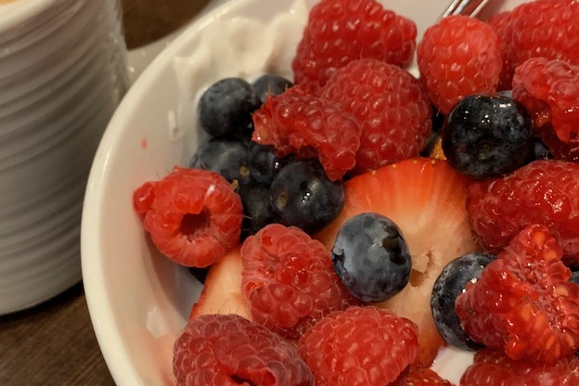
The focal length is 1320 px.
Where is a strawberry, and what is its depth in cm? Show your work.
Pixel: (420, 225)
Endpoints: (404, 160), (431, 361)
Size in the image = √((431 − 404)² + (361 − 160)²) = 203 px
Physical size ≈ 3.8 cm
Distance = focal length × physical size / size in the image = 1320 × 3.8 / 203 = 24.7 cm
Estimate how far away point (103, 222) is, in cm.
23.9
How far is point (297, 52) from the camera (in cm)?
27.8
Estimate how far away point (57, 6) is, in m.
0.239
